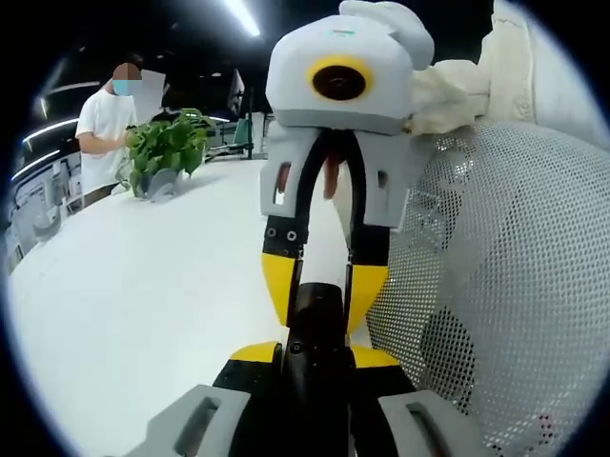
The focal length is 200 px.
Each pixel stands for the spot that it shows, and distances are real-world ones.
Operator: How far apart, point to point, are the spot at x=353, y=315 and the spot at x=161, y=183? Spell it out.
Robot: fifty-seven centimetres
Operator: need distance the spot at x=191, y=202 to the spot at x=220, y=353
Spell it out.
Robot: forty-one centimetres
Operator: Is the camera closer to the spot at x=161, y=183 than to the spot at x=152, y=331? Answer yes or no.
Robot: no
Operator: Checking: how far is the spot at x=191, y=202 from my camera right now? Spell it out.
Robot: forty-one centimetres
Operator: Is the spot at x=353, y=315 farther from the camera than the spot at x=227, y=365, or is it the other way around?
Robot: the spot at x=353, y=315
Operator: Say the depth of the spot at x=357, y=231. Spell it out.
Robot: twelve centimetres
Operator: Is the gap between the camera and the spot at x=220, y=353 smaller than 5 centimetres? Answer yes or no.
Robot: no
